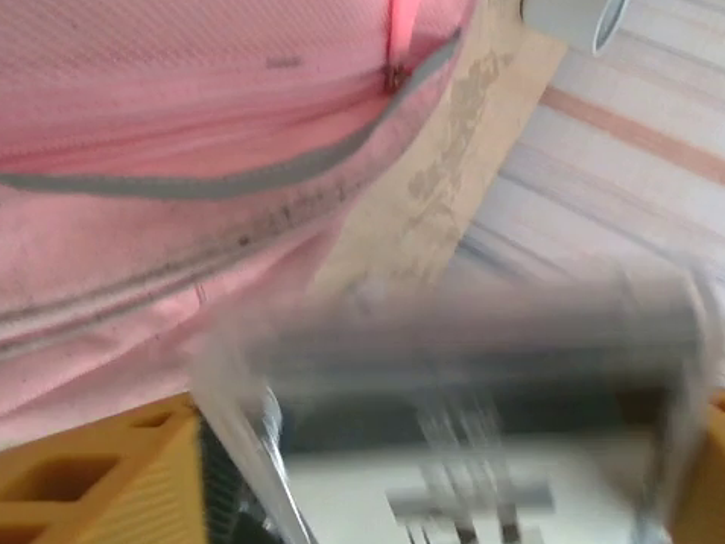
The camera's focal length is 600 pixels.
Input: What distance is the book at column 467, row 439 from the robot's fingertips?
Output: I'd put it at 0.024m.
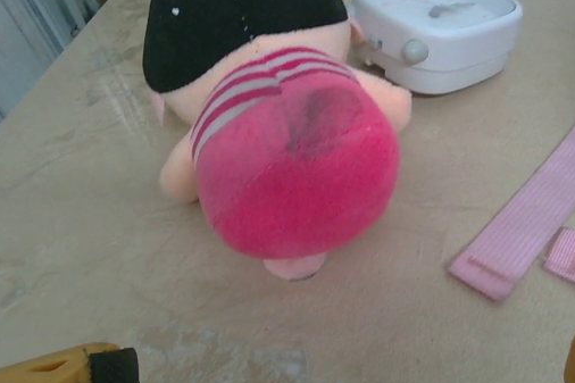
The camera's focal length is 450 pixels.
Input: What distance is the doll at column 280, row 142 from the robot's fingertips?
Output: I'd put it at 0.083m.
